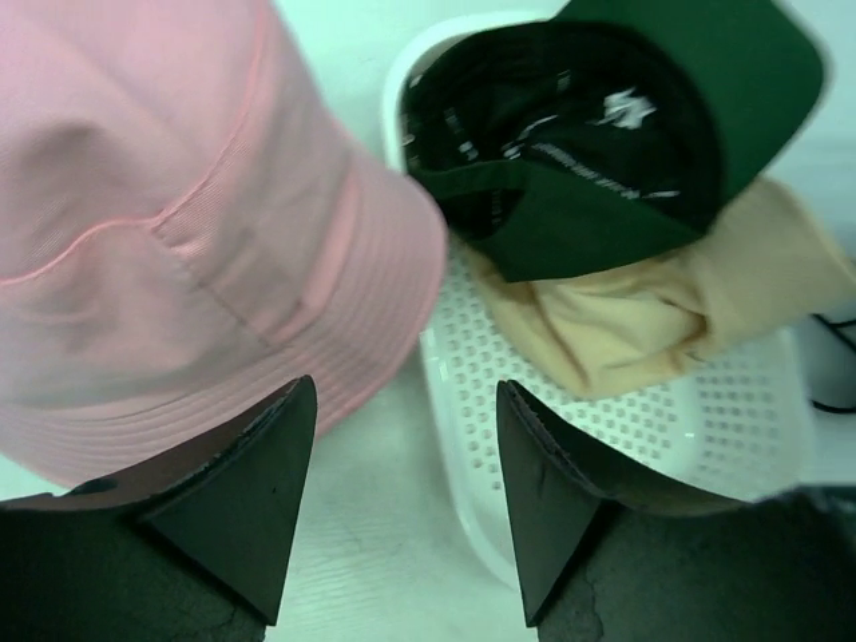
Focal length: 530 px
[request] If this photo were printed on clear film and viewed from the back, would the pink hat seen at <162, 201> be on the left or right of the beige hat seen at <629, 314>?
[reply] Right
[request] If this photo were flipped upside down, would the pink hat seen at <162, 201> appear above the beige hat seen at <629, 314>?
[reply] No
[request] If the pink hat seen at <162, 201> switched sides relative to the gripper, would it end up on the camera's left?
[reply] No
